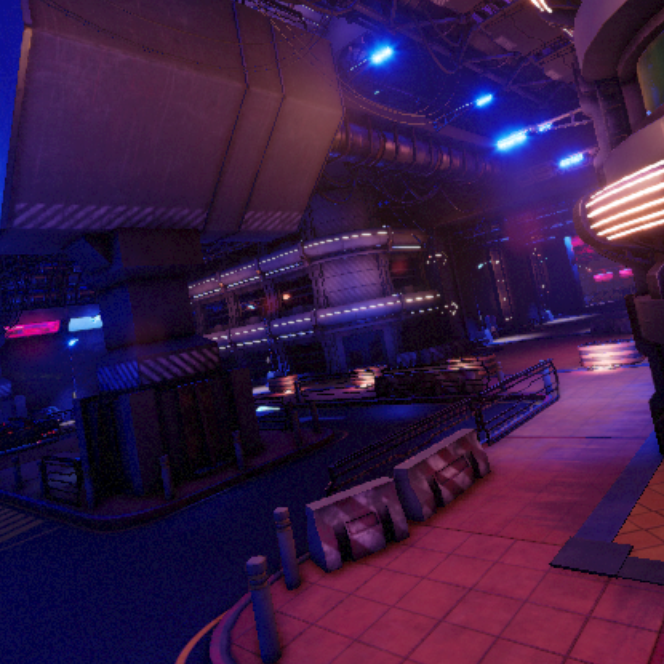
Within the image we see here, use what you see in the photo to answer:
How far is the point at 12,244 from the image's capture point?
47.3 feet

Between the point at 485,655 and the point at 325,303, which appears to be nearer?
the point at 485,655

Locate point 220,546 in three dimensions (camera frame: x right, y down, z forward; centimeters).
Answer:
(-211, 398, 1019)

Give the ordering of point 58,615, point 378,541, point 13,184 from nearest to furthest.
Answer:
point 378,541 < point 58,615 < point 13,184

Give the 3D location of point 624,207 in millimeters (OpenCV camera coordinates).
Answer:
(3791, -1639, 6403)

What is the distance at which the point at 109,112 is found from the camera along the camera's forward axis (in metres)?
12.5

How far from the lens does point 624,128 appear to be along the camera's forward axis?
8828mm

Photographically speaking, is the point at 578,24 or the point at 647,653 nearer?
the point at 647,653

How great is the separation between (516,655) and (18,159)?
13.5m

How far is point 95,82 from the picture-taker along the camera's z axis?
11854 millimetres

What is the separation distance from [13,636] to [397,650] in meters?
6.18

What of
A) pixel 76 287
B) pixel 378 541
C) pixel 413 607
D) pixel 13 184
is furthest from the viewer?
pixel 76 287

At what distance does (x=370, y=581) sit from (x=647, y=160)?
6878mm

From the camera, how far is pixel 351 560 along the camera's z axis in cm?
806

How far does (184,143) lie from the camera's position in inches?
567

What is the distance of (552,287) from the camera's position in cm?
5507

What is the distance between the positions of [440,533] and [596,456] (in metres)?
4.09

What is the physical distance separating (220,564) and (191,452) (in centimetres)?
626

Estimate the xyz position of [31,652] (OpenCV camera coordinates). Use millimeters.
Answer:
(-4205, 4420, 7766)

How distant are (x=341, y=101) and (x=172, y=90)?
6578 millimetres

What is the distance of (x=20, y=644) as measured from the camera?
8.06m

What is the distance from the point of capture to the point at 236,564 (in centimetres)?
926
